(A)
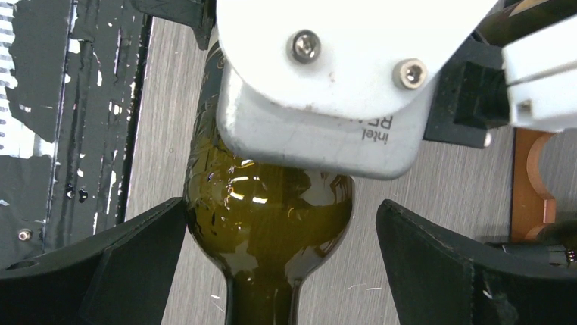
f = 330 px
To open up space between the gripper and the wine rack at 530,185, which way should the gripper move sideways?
Left.
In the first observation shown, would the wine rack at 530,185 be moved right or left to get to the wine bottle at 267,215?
Left.
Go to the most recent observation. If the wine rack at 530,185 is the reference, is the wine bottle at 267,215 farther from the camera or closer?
Closer.
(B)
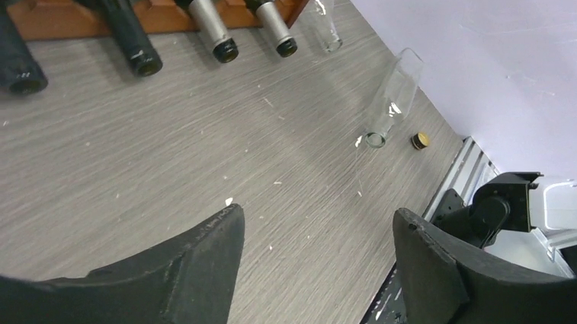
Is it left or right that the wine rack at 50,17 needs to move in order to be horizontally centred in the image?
Right.
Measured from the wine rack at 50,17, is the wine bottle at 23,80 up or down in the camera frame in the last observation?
Down.
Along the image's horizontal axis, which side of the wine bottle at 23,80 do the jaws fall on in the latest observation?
Right.
